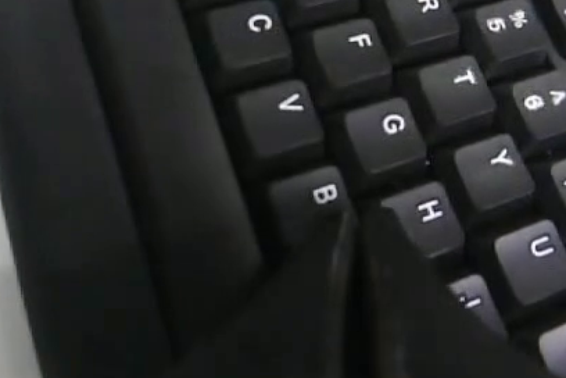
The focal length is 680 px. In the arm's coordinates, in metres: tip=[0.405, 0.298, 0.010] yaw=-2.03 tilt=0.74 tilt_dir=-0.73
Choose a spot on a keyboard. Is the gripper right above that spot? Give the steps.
Keyboard: pixel (260, 15)
Where the gripper would land: (347, 297)
Error right in the picture ≈ -0.019 m
Error up in the picture ≈ 0.056 m
Picture right, in the arm's axes = (cos(yaw), sin(yaw)) = (cos(-2.03), sin(-2.03)) = (-0.443, -0.896)
Picture up, in the arm's axes = (-sin(yaw), cos(yaw)) = (0.896, -0.443)
Move = error right · picture right + error up · picture up = -0.019 · (-0.443, -0.896) + 0.056 · (0.896, -0.443) = (0.059, -0.008) m
Target = tip + move = (0.405, 0.298) + (0.059, -0.008) = (0.464, 0.290) m
Length of the move = √(0.059² + (-0.008)²) = 0.060 m
Lined up (within 0.02 m)? 0.060 ≥ 0.02, so no
